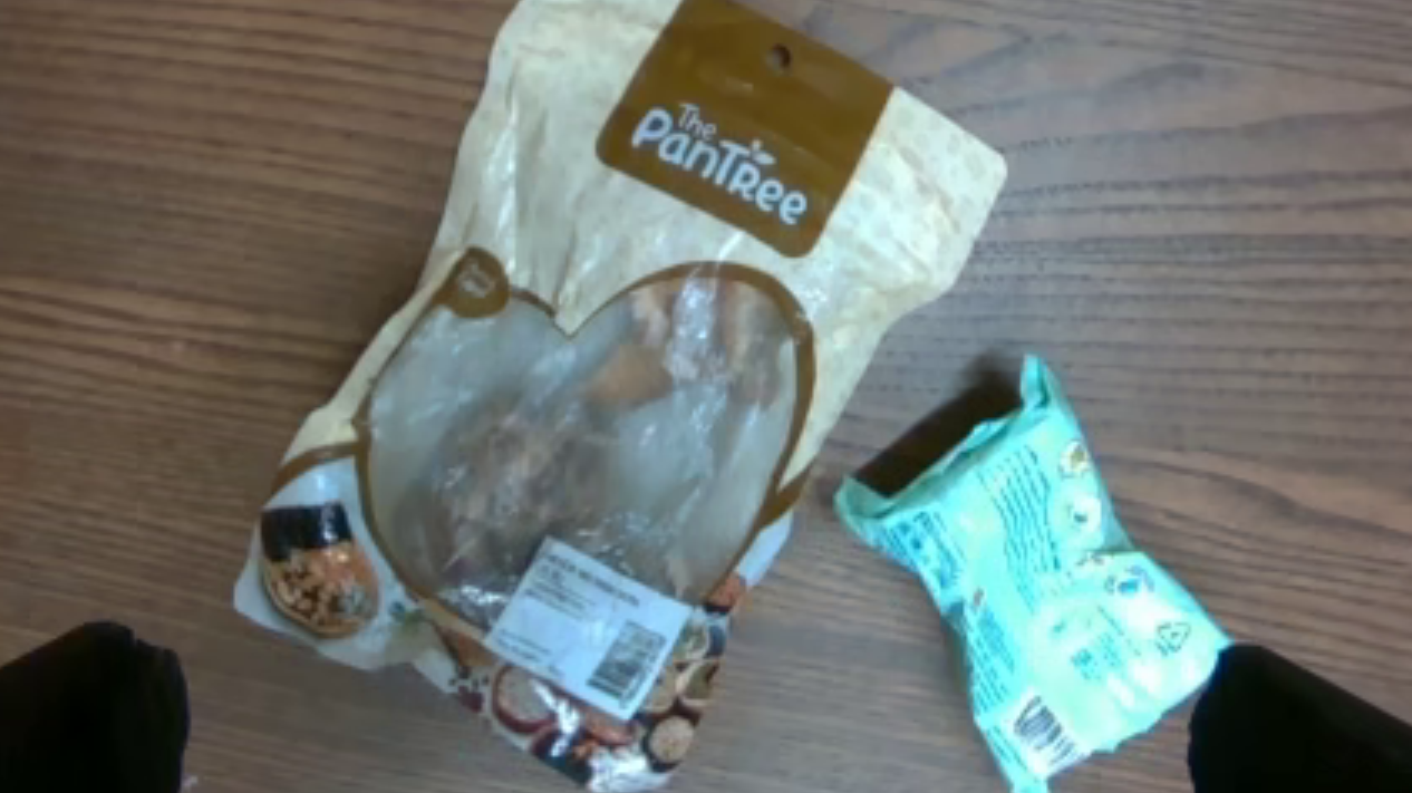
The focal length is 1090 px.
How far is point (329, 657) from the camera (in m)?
0.31
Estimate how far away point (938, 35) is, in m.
0.34
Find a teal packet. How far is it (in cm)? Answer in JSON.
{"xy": [1085, 637], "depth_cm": 31.1}
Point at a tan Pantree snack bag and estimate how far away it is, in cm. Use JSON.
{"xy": [721, 202], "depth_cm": 30.5}
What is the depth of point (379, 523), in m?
0.31
